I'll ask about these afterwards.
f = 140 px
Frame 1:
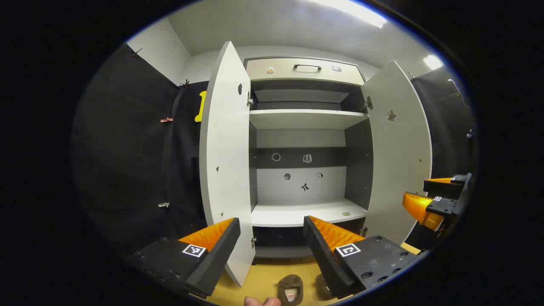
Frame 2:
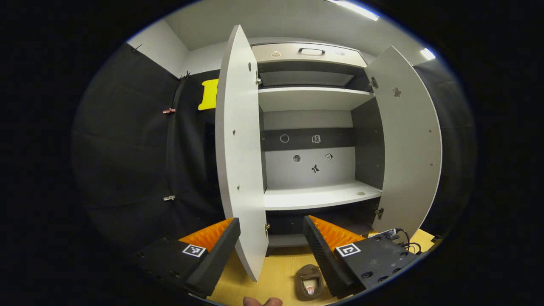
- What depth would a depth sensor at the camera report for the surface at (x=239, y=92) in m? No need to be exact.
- Approx. 0.24 m
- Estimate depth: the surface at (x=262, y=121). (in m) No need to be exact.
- Approx. 0.61 m
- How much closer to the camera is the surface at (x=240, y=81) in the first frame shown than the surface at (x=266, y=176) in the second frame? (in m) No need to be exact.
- 0.36 m
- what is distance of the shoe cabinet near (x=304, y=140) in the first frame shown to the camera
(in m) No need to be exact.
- Approx. 0.71 m
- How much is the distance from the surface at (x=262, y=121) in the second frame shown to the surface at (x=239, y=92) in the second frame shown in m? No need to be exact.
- Approx. 0.37 m
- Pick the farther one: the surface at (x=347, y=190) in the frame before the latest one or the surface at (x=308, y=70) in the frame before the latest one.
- The surface at (x=347, y=190) in the frame before the latest one
